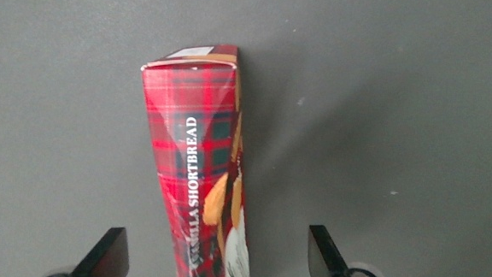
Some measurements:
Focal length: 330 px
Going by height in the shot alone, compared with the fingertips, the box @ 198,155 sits higher.
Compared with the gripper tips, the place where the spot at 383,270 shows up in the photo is lower.
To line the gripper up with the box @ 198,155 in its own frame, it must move 4 centimeters up.
